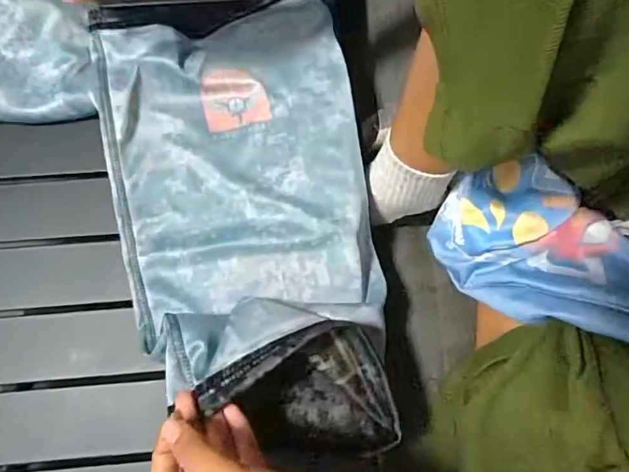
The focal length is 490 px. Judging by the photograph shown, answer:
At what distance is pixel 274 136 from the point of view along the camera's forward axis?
0.447m

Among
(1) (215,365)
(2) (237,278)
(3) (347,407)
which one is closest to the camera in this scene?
(1) (215,365)

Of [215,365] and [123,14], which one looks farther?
[123,14]

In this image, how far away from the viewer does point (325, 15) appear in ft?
1.521

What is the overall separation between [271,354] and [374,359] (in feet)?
0.279

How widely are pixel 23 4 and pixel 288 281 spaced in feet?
1.119

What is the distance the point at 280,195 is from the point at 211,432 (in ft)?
0.649

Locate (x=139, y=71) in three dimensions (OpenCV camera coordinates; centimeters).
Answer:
(-15.4, -14.6, 43.8)

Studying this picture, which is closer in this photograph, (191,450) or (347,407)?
(191,450)

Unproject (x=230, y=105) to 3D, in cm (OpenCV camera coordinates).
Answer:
(-7.6, -12.1, 45.3)

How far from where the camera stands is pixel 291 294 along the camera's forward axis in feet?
1.343

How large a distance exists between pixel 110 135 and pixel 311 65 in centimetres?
18.9

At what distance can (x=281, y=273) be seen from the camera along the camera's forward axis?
414 mm

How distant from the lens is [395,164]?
420 mm

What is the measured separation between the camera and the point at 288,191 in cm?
43.2

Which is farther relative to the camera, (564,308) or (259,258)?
(259,258)

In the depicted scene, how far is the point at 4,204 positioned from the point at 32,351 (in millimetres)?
132

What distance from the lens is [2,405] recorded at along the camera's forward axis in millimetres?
398

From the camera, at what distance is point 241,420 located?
1.071ft

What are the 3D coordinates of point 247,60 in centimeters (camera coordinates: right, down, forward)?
(-6.1, -16.3, 45.4)

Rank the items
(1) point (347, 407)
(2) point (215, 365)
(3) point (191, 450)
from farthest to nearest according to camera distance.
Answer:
1. (1) point (347, 407)
2. (2) point (215, 365)
3. (3) point (191, 450)

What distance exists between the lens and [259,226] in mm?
424

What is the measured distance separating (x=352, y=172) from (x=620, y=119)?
229 millimetres
